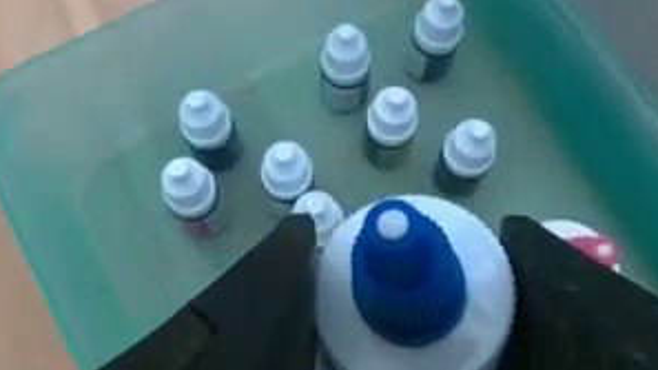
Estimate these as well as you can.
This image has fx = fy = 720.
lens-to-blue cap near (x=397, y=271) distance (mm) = 82
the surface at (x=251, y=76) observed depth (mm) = 287
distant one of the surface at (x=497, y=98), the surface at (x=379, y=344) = surface at (x=497, y=98)
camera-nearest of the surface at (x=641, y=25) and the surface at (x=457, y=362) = surface at (x=457, y=362)
